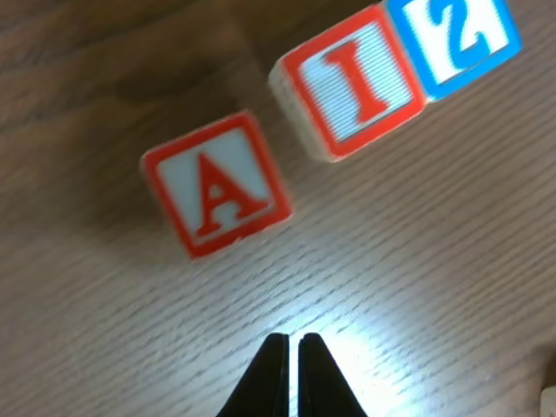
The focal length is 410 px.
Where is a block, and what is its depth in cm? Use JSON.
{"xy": [210, 171], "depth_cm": 10.2}
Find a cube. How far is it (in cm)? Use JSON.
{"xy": [343, 81], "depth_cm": 10.3}
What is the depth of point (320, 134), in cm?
10.4
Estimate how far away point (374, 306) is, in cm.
14.8
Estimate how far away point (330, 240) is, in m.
0.141
